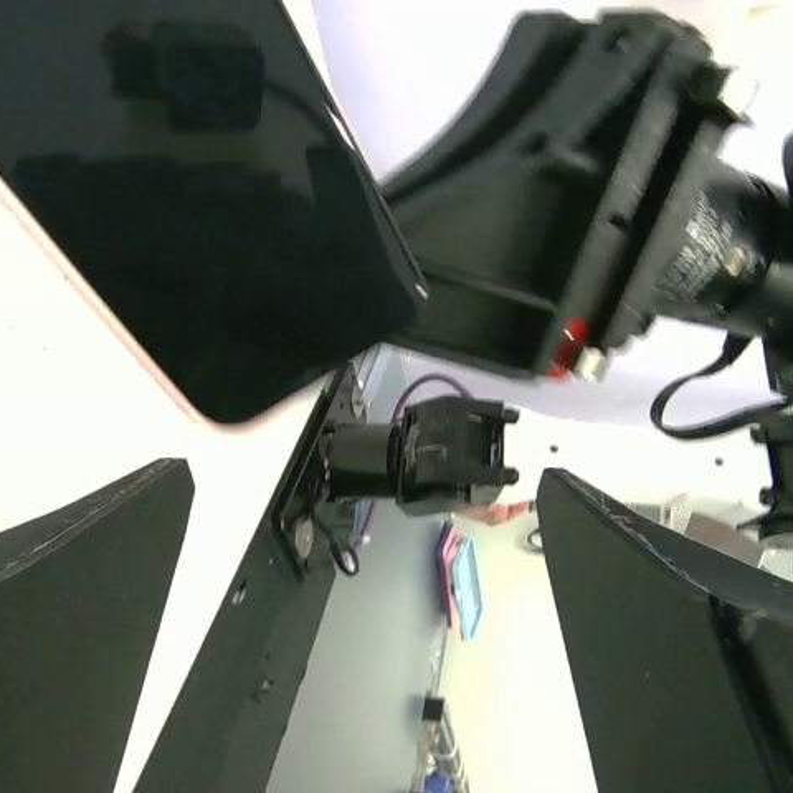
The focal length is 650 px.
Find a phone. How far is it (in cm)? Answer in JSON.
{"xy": [164, 136], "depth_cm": 14.6}
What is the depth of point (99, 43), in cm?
13.6
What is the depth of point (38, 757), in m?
0.09
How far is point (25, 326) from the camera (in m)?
0.26
